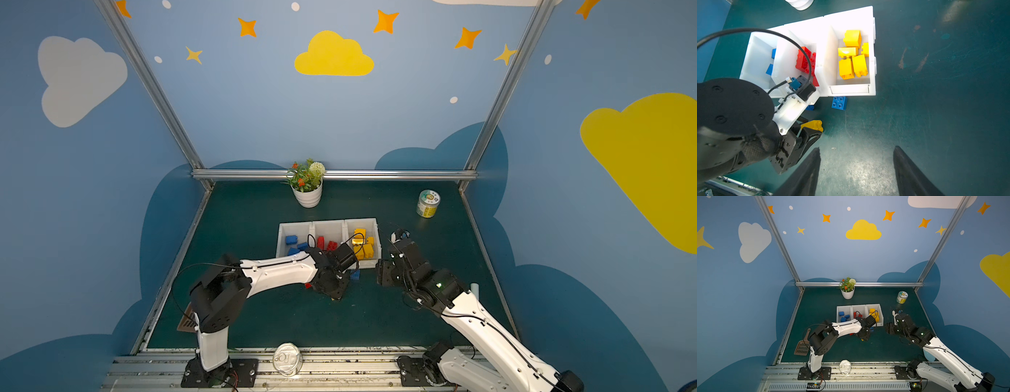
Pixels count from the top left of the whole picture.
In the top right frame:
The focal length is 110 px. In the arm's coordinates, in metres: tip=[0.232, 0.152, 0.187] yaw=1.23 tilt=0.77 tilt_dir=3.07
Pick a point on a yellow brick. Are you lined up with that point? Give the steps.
Yellow brick: pixel (813, 124)
Where the gripper would land, going straight down: (871, 133)
Error right in the image ≈ -0.130 m
Error up in the image ≈ 0.021 m
Image right, in the arm's axes = (cos(yaw), sin(yaw)) = (cos(1.23), sin(1.23)) = (0.334, 0.942)
Image up, in the arm's axes = (-sin(yaw), cos(yaw)) = (-0.942, 0.334)
Move = error right × image right + error up × image up = -0.130 × (0.334, 0.942) + 0.021 × (-0.942, 0.334) = (-0.063, -0.115) m
New position = tip + move = (0.232, 0.152) + (-0.063, -0.115) = (0.169, 0.037) m
Length of the move = √((-0.063)² + (-0.115)²) = 0.131 m
Lined up (within 0.02 m)? 0.131 ≥ 0.02, so no
